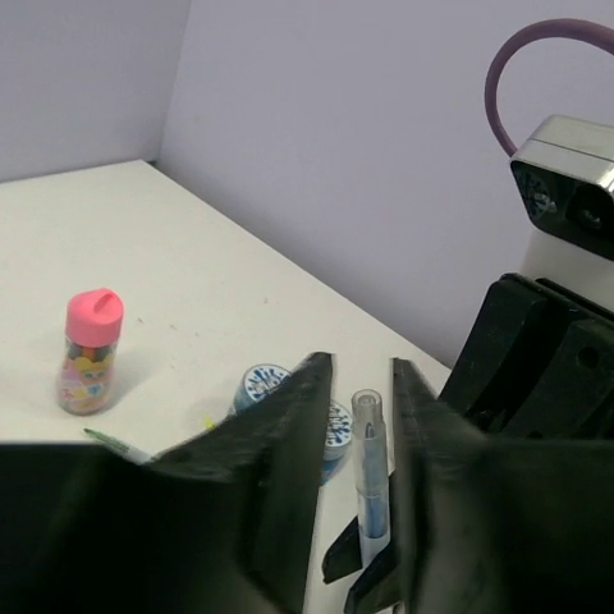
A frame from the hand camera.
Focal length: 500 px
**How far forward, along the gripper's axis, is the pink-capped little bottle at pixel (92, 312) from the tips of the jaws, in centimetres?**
17.2 centimetres

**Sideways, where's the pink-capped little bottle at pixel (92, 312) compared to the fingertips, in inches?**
Left: 8.9 inches

